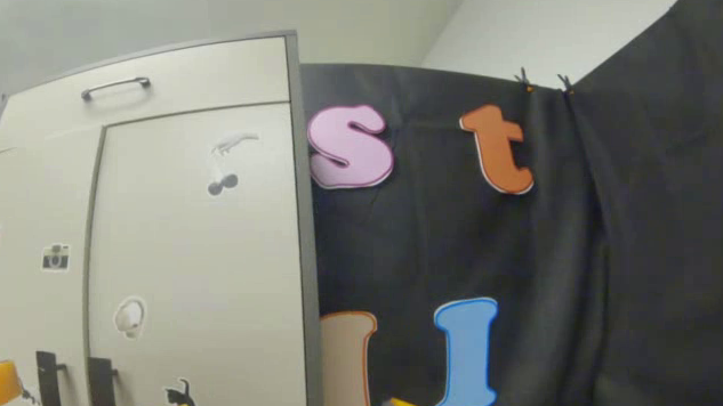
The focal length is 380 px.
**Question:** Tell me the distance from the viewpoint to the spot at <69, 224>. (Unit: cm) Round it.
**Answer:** 36

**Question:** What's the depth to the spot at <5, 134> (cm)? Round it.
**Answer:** 39

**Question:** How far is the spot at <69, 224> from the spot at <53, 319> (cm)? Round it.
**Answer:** 15

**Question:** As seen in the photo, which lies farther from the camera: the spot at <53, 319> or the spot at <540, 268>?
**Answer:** spot at <540, 268>

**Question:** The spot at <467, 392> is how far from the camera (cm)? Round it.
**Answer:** 67

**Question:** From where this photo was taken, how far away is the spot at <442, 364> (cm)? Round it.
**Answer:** 69

